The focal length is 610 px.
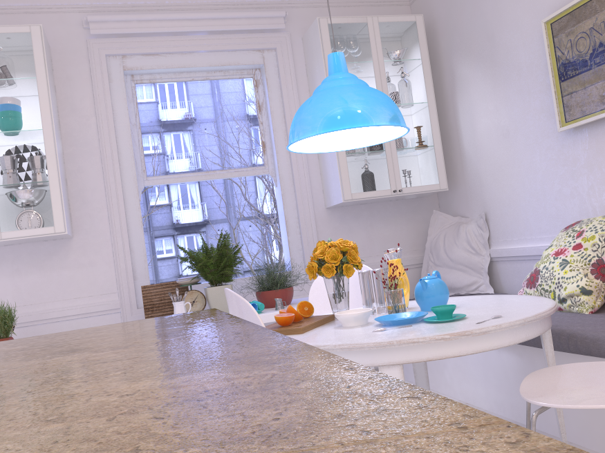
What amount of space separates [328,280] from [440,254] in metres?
2.07

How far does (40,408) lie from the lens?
457 mm

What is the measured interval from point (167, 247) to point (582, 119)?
5406mm

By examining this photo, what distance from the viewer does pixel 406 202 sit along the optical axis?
15.7 ft

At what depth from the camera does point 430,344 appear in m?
1.87

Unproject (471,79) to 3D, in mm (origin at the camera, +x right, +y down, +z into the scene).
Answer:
(1163, -1017, 4239)

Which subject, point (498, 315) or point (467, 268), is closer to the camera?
point (498, 315)

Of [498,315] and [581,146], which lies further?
[581,146]

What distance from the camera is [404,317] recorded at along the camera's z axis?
2304mm

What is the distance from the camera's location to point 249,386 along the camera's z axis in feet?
1.43

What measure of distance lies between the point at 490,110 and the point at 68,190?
287 cm

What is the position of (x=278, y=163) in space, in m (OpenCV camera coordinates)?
(-0.18, -0.47, 4.57)

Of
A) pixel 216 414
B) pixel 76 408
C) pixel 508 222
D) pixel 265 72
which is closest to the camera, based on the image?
pixel 216 414

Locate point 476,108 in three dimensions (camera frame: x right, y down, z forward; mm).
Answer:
(1193, -810, 4226)

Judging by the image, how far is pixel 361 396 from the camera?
0.37 metres

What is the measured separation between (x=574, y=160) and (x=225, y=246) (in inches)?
81.4

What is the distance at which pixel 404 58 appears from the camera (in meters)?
4.44

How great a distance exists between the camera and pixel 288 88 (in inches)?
181

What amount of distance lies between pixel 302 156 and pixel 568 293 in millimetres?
2304

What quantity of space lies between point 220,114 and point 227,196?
10.7 ft

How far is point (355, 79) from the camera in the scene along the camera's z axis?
2.72m

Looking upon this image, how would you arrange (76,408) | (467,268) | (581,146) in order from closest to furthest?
(76,408) → (581,146) → (467,268)

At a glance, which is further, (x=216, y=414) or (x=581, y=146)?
(x=581, y=146)
